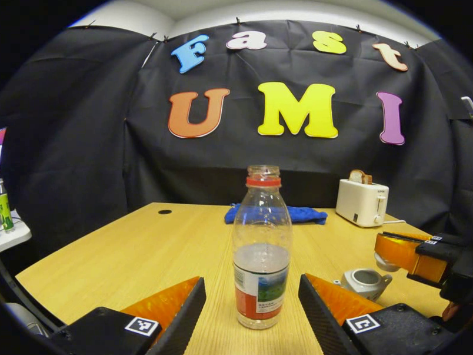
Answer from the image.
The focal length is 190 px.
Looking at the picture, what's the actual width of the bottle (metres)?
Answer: approx. 0.054m
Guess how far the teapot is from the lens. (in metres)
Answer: approx. 0.199m
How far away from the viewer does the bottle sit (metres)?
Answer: approx. 0.158m
